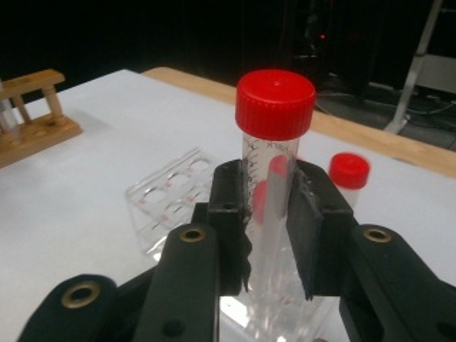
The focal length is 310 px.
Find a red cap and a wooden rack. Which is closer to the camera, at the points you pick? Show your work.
Red cap: at (274, 104), depth: about 6.3 cm
Wooden rack: at (2, 136), depth: about 40.8 cm
Comparison: 6.3 < 40.8
Answer: red cap
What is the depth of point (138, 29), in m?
1.367
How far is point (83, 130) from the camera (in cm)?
44.7
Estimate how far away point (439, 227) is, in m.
0.293
